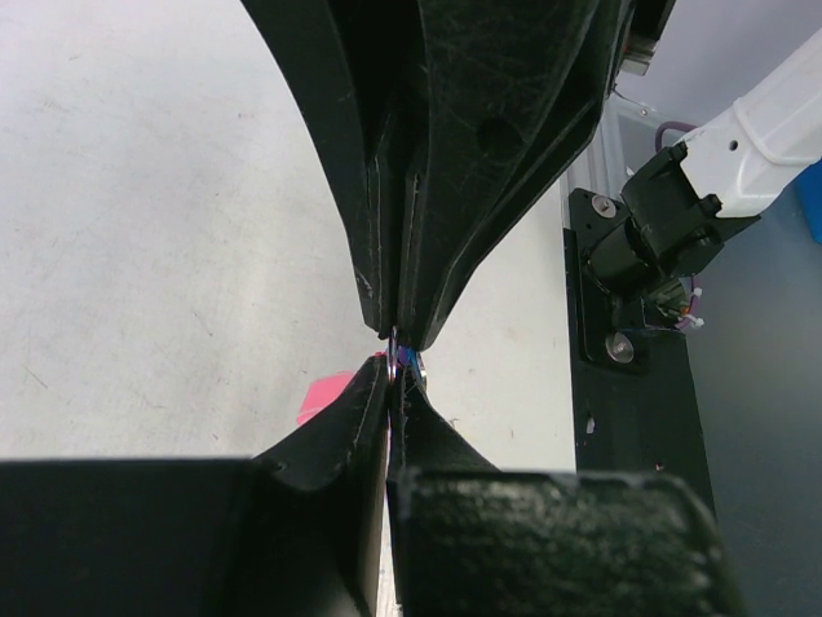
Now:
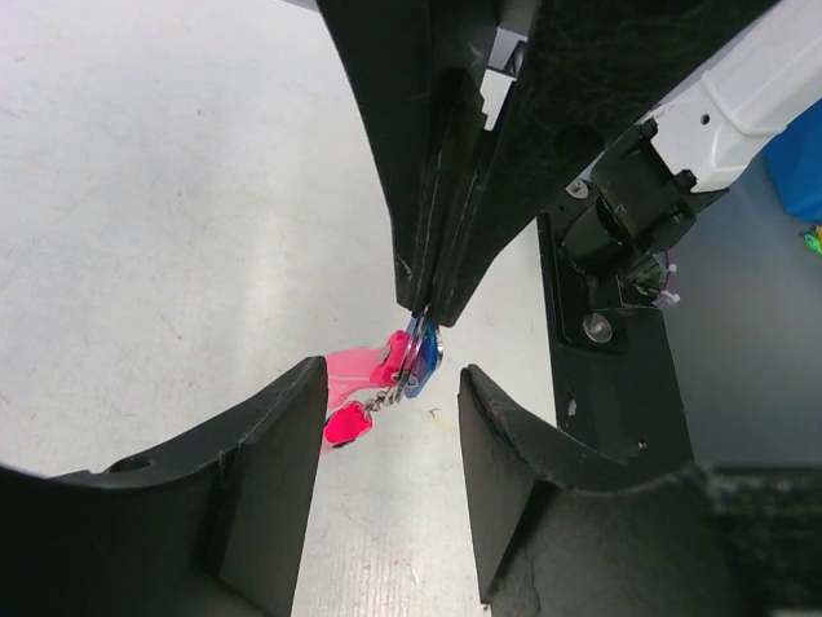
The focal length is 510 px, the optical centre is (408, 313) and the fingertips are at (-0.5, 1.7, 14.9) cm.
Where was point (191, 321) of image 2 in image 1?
[223, 319]
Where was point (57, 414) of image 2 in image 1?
[92, 402]
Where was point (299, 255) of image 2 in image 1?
[328, 259]
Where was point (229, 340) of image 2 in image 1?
[258, 340]
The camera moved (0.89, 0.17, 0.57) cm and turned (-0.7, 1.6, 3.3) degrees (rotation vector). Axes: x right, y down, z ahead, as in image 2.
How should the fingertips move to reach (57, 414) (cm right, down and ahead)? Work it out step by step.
Same point in image 1: (92, 402)
Lens distortion: small, but the shift is too small to rely on once the turn is undone
Depth by eye: about 29.3 cm
Right of the camera: about -20.5 cm
Down from the camera: about 5.9 cm
Offset = (right, down, depth) - fingertips = (-20.5, 5.9, 29.3) - (-0.5, 1.7, 14.9) = (-20.0, 4.2, 14.4) cm
If I closed now, would that point be between the fingertips? no
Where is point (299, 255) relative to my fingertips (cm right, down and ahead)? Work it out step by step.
Same point in image 1: (328, 259)
Lens distortion: small, but the shift is too small to rely on once the turn is undone
Depth by eye: about 39.1 cm
Right of the camera = (x - centre x) * depth / focal length = (299 - 408) * 39.1 / 510 = -8.4 cm
Down from the camera = (y - centre y) * depth / focal length = (255 - 313) * 39.1 / 510 = -4.4 cm
Offset = (right, down, depth) - fingertips = (-8.4, -4.4, 39.1) - (-0.5, 1.7, 14.9) = (-7.9, -6.1, 24.2) cm
If I closed now, would that point be between the fingertips? no
